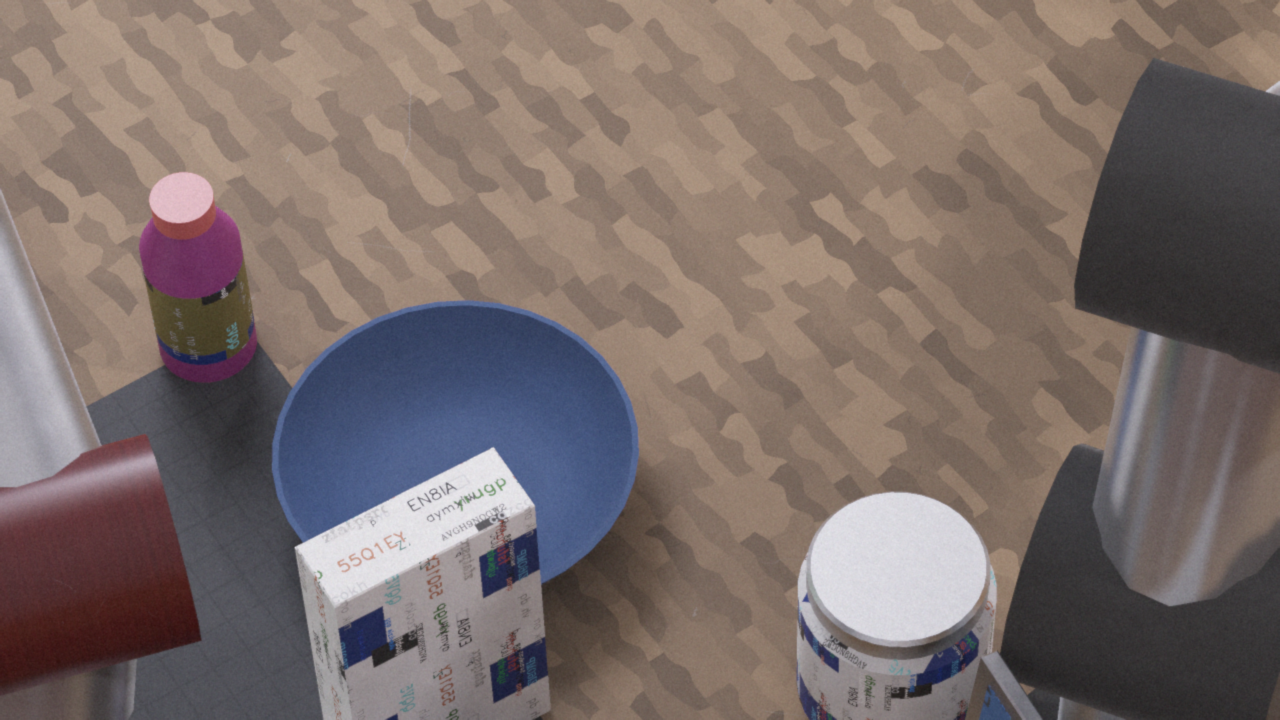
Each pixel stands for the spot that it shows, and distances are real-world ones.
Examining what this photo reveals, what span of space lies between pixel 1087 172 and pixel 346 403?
398 mm

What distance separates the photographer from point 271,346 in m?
2.05

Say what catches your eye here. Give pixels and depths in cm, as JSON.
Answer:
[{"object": "bowl", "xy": [453, 410], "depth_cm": 201.6}, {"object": "bottle", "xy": [196, 282], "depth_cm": 196.8}]

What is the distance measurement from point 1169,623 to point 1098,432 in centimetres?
33.5

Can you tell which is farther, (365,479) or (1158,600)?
(365,479)

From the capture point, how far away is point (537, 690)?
190.1cm

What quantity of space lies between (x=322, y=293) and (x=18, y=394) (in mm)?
523

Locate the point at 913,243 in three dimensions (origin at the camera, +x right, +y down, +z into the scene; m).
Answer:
(0.137, -0.058, 2.075)

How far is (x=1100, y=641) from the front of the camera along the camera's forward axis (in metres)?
1.69

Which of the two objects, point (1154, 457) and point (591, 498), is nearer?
point (1154, 457)

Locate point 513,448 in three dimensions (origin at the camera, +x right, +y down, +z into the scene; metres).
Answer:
(-0.061, 0.043, 2.003)

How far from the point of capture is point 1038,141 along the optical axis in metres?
2.11

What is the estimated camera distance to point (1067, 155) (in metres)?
2.10

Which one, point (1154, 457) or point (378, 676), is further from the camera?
point (378, 676)

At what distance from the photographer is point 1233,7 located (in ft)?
7.08

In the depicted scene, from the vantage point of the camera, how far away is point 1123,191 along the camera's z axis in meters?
1.57

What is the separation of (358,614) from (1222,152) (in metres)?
0.44

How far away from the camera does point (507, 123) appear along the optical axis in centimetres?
212.5
